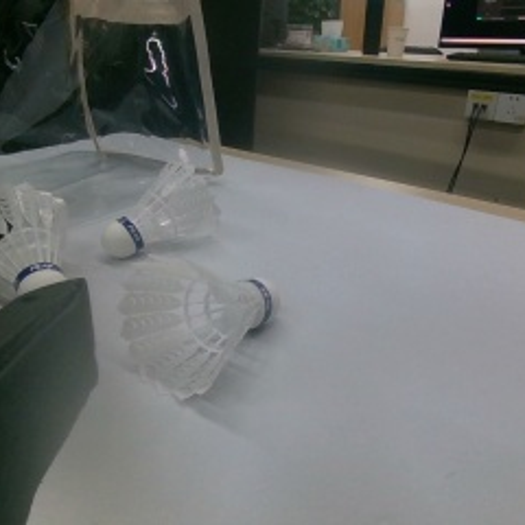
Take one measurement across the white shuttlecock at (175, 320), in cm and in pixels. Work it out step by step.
Real size ~ 5.8 cm
Edges: (136, 367), (215, 276)
Apparent size = sqrt((215 - 136)**2 + (367 - 276)**2) = 121 px
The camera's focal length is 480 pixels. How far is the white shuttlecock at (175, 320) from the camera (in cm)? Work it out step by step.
Depth = focal length * real size / apparent size = 480 * 5.8 / 121 = 23.0 cm
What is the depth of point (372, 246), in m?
0.360
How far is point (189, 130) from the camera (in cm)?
45.0
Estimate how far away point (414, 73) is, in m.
1.391
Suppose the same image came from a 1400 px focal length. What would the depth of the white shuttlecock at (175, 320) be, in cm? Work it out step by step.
Depth = focal length * real size / apparent size = 1400 * 5.8 / 121 = 67.1 cm
